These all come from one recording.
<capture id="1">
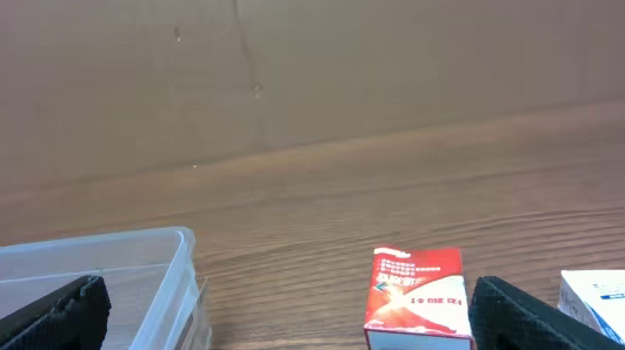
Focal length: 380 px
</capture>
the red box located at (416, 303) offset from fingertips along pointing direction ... 0.138 metres
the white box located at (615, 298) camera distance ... 0.230 metres
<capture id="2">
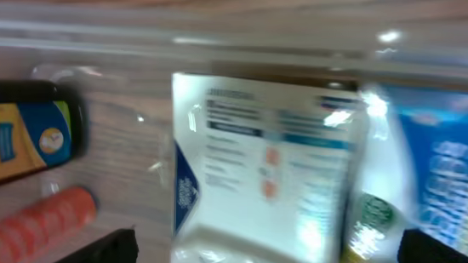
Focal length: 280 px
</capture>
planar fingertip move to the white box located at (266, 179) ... right by 0.001 metres, then up by 0.007 metres
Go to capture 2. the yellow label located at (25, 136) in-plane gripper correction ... left by 0.129 metres, then up by 0.013 metres
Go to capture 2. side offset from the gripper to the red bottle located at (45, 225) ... left by 0.125 metres
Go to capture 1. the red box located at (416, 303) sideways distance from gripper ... right by 0.097 metres
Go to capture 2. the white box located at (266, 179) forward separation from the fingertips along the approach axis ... 0.032 metres
